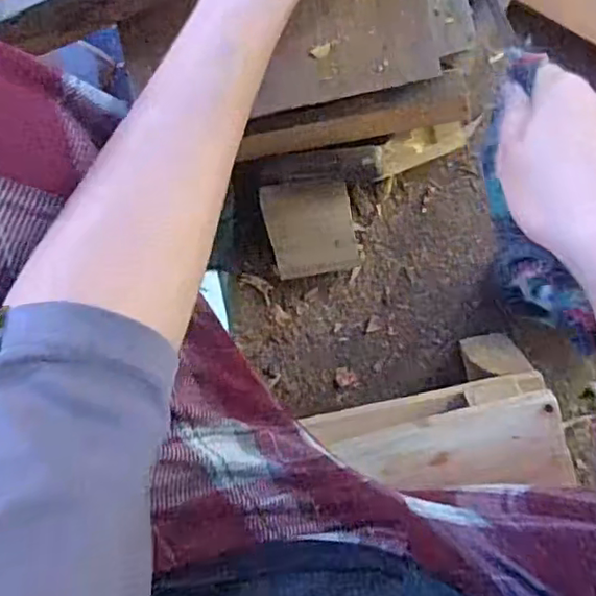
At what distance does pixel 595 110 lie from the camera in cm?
27.0

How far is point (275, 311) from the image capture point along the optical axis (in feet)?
2.338

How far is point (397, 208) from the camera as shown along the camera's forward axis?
680 mm

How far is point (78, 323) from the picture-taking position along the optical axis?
0.784ft

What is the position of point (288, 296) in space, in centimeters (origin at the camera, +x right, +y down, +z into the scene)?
(-1.1, -0.7, 70.8)

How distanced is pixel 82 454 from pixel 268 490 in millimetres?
187

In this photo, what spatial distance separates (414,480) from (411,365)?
0.616ft

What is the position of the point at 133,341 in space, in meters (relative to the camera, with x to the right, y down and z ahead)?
(-0.064, 0.015, 0.249)

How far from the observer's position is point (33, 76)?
0.285m

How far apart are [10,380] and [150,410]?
0.053 meters

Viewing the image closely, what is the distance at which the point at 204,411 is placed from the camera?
365mm

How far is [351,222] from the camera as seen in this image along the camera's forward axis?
67.6 centimetres

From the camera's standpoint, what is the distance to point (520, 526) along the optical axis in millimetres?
456

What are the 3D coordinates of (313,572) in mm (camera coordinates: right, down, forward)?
(8, 135, 355)

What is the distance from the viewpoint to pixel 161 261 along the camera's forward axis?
266 mm
